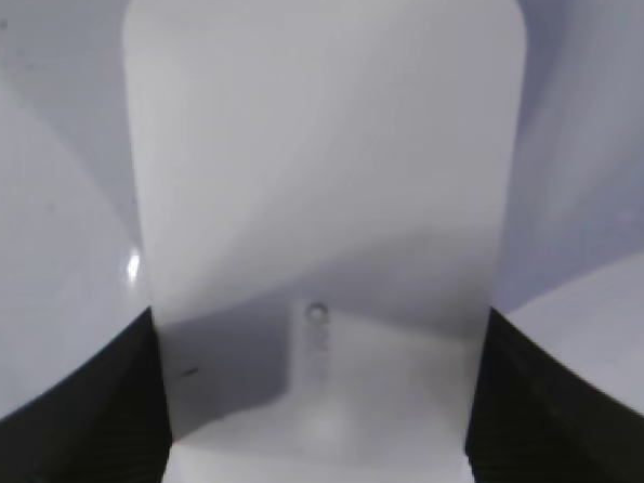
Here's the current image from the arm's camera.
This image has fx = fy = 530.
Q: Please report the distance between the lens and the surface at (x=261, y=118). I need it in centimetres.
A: The camera is 8.3 cm from the surface at (x=261, y=118).
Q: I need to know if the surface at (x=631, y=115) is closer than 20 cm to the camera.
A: Yes.
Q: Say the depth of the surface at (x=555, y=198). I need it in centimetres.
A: It's roughly 12.6 cm from the lens.
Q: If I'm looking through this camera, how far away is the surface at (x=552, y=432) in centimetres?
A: It's roughly 7.6 cm from the lens.
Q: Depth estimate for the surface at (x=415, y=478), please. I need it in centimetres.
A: I'd say 11.1 cm.
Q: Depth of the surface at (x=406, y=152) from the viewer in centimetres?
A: I'd say 8.4 cm.
